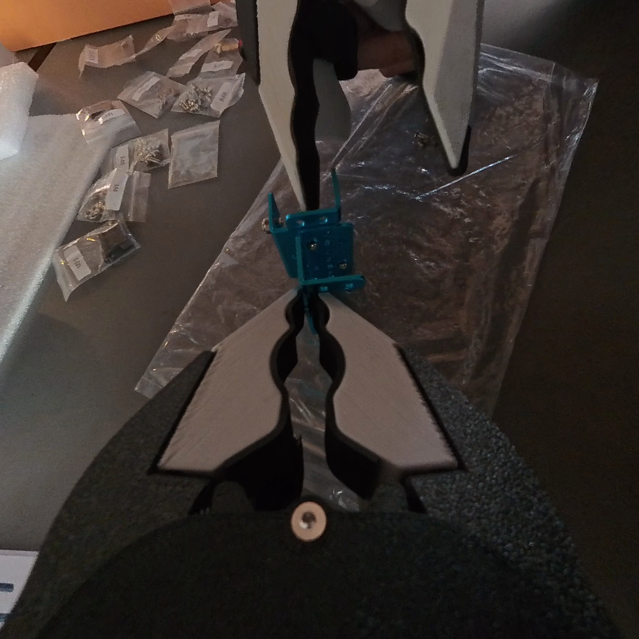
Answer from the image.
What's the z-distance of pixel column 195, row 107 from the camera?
~0.26 m
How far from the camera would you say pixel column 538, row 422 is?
~0.14 m
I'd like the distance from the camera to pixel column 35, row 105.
~0.30 m
